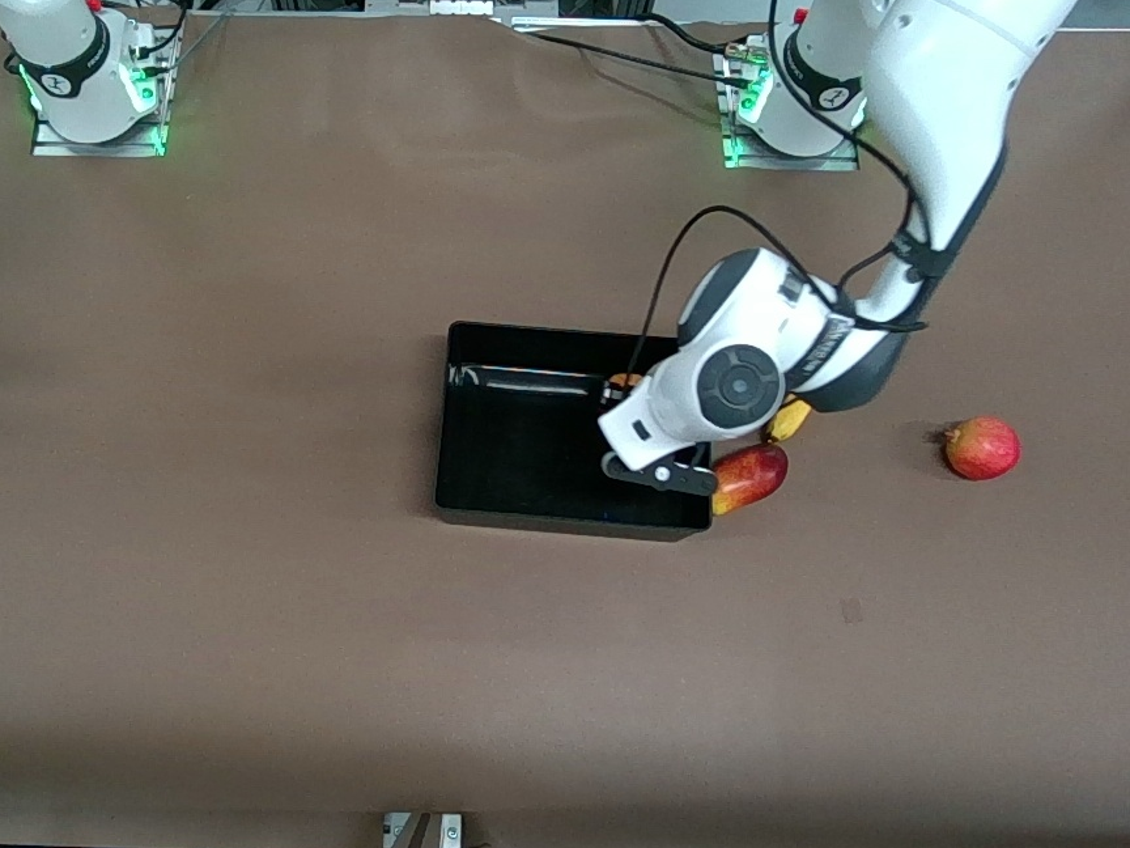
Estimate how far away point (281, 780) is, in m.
0.98
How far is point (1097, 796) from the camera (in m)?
0.98
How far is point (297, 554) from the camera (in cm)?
106.7
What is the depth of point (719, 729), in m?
1.00
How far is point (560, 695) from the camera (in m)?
1.01
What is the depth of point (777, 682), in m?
1.01
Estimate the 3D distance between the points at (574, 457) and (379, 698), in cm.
38.7
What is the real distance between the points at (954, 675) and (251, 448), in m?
0.91
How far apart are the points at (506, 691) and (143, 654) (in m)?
0.44
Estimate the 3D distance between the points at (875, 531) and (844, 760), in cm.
28.4
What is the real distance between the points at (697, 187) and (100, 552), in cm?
96.1
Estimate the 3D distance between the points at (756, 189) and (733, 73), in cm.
19.3
